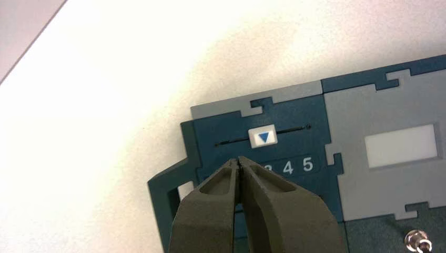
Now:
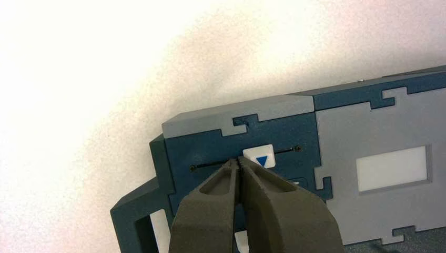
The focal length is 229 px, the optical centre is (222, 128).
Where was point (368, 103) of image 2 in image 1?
[373, 85]
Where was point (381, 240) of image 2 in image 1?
[394, 215]
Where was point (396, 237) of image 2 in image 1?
[409, 213]
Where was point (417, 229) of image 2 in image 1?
[430, 205]
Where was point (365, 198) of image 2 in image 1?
[375, 174]
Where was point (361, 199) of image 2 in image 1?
[372, 175]
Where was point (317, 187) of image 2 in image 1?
[329, 163]
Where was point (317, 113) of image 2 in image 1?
[325, 95]
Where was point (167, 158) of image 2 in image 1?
[195, 136]
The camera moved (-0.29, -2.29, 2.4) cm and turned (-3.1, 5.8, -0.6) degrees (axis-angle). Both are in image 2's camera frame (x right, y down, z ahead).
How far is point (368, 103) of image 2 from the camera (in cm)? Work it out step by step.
Match in image 1: (373, 85)
Lens distortion: small
Without the rotation = (373, 85) rotated by (3.1, -5.8, 0.6) degrees = (344, 76)
Disparity in y = 76 - 103 = -27 px
Pixels from centre = 76 - 128 = -52 px
Depth = (focal length * move down - pixels from centre * move ahead) / disparity = (229 * (-2.29) - (-52) * 2.4) / (-27) = (-524.41 - (-124.8)) / (-27) = -399.61 / (-27) = 14.8 cm
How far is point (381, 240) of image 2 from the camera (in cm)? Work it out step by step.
Match in image 1: (394, 215)
Lens distortion: small
Without the rotation = (394, 215) rotated by (3.1, -5.8, 0.6) degrees = (357, 197)
Disparity in y = 197 - 240 = -43 px
Pixels from centre = 197 - 128 = 69 px
Depth = (focal length * move down - pixels from centre * move ahead) / disparity = (229 * (-2.29) - 69 * 2.4) / (-43) = (-524.41 - 165.6) / (-43) = -690.01 / (-43) = 16.0 cm
